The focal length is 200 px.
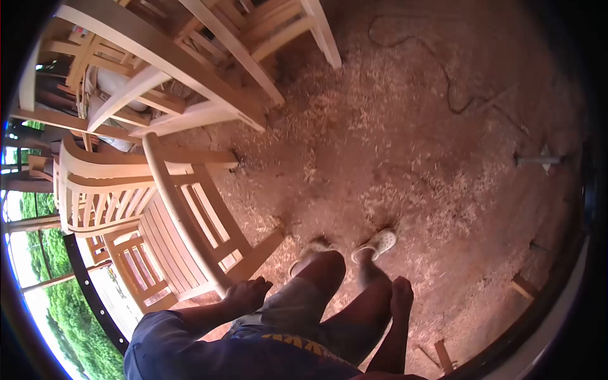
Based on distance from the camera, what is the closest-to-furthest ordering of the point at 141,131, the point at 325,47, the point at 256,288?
the point at 256,288
the point at 325,47
the point at 141,131

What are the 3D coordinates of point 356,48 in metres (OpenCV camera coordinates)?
(0.327, -0.781, 0.891)

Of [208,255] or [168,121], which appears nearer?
[208,255]

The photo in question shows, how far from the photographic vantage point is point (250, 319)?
15.97 inches

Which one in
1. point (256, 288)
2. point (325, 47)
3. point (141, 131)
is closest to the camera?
point (256, 288)

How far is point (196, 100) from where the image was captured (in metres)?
1.110

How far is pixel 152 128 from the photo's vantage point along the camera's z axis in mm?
879

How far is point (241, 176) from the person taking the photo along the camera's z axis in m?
1.101

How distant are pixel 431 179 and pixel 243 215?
1094 millimetres

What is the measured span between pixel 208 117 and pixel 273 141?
1.250ft

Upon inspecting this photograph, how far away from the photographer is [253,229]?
111.9 centimetres

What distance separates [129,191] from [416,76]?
1.526 meters

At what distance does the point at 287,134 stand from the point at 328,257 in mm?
702

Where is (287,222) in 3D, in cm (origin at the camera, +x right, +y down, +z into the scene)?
(-6.5, 21.6, 107.0)

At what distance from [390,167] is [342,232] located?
430 millimetres

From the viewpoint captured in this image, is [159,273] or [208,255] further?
[159,273]

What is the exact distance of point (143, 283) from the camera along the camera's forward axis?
70.6 centimetres

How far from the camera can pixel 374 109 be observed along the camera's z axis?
3.002ft

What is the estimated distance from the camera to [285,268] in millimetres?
1082

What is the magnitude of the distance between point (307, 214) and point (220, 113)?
0.674 metres

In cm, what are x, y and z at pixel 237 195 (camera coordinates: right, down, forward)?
(-37.1, 6.8, 112.4)

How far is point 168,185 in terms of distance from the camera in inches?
18.62

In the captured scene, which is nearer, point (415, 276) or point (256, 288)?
point (256, 288)
